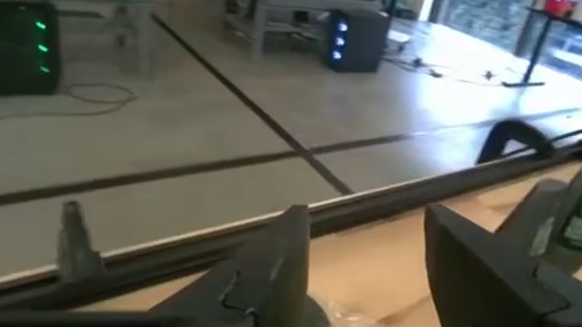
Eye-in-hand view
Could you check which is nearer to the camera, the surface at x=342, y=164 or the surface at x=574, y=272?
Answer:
The surface at x=574, y=272.
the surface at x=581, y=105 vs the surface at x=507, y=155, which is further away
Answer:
The surface at x=581, y=105.
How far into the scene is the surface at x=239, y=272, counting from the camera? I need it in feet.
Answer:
0.2 ft.
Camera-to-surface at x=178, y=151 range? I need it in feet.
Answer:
7.3 ft.
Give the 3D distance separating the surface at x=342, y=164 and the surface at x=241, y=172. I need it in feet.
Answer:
1.8 ft.
